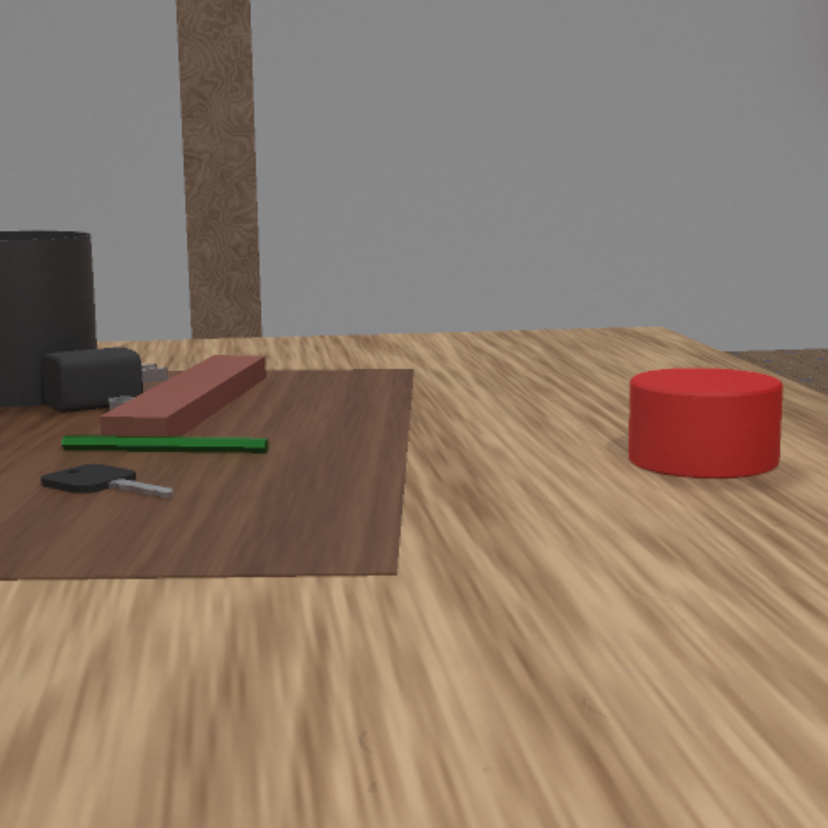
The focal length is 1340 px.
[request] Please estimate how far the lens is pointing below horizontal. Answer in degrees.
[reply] 11°
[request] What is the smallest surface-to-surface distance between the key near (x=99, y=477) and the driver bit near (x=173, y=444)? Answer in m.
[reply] 0.032 meters
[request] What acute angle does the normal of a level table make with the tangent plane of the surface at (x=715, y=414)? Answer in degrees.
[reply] 0°
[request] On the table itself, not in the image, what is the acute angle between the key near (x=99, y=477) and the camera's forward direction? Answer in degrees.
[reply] 54°
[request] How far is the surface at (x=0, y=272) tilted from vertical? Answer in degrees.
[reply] 0°
